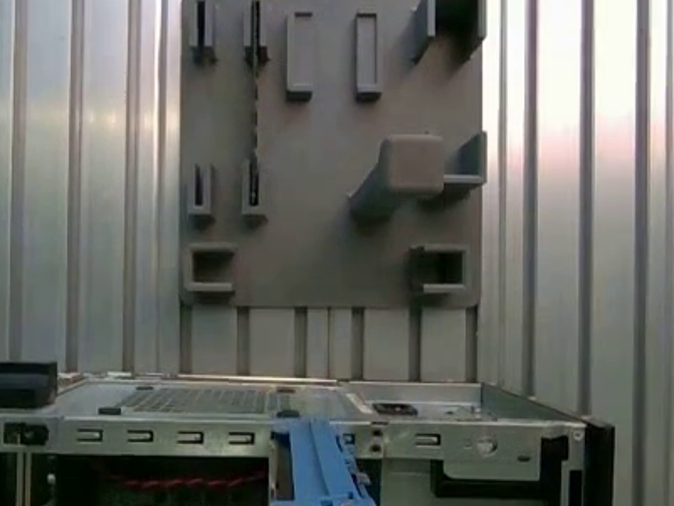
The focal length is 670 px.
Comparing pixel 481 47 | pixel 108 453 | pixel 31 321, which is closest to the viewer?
pixel 108 453

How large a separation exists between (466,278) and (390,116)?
0.407 ft

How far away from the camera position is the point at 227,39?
459 millimetres

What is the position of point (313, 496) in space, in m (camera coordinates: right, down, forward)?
(-0.006, 0.059, 0.158)

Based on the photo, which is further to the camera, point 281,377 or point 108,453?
point 281,377

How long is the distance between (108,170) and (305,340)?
7.07 inches

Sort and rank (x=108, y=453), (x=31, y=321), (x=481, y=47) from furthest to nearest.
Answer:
(x=481, y=47) → (x=31, y=321) → (x=108, y=453)

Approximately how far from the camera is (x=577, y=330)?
47.6 cm

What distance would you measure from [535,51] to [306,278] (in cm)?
22.7

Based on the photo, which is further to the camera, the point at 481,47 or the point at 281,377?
the point at 481,47

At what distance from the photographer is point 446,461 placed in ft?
0.957

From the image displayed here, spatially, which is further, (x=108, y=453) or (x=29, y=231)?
(x=29, y=231)

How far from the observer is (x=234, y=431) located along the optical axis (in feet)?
0.928

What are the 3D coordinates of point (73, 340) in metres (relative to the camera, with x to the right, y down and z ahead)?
(-0.182, 0.060, 0.441)

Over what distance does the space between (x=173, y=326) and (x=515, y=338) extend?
0.777ft

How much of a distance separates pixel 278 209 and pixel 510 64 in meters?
0.193

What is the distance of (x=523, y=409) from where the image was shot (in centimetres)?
37.3

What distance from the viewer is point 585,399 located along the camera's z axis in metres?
0.472

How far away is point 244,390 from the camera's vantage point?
0.375 metres

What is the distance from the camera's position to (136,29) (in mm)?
464

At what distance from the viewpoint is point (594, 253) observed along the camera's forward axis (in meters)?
0.481

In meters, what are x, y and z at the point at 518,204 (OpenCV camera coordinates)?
(0.126, -0.033, 0.479)

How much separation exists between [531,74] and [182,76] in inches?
9.60
